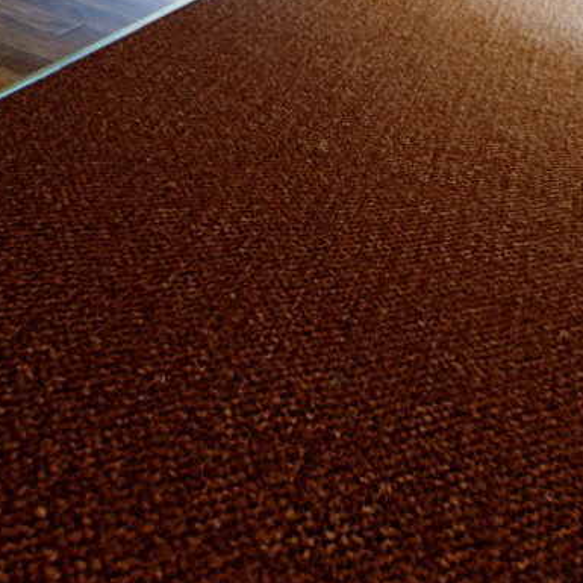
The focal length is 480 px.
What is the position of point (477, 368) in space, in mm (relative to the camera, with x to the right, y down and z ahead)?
(416, 168, 1067)

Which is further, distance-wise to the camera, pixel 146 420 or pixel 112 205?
pixel 112 205

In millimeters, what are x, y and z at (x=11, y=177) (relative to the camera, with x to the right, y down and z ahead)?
(-734, -306, 1316)

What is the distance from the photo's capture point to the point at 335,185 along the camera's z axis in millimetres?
1425

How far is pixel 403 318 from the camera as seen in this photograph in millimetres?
1135

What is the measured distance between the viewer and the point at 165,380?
0.99 m

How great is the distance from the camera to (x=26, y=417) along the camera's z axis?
3.05 ft

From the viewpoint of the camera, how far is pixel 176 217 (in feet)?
4.20

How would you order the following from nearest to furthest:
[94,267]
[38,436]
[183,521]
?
[183,521]
[38,436]
[94,267]

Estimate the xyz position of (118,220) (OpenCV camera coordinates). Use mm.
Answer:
(-433, -186, 1255)

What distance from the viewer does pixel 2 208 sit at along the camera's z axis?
124 cm

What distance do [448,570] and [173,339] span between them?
658 millimetres

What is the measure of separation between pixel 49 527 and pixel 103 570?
11 centimetres

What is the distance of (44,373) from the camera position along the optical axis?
984 millimetres

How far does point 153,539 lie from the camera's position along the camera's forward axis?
2.70 feet

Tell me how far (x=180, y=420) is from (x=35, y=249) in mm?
563

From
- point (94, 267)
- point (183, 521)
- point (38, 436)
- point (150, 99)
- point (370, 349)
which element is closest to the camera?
point (183, 521)

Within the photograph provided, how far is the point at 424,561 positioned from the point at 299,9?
2.32 metres

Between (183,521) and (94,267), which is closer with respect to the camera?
(183,521)

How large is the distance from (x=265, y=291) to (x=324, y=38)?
4.86 feet

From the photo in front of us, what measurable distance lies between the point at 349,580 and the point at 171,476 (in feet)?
1.10

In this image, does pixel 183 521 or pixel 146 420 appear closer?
pixel 183 521

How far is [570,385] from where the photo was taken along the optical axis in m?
1.06
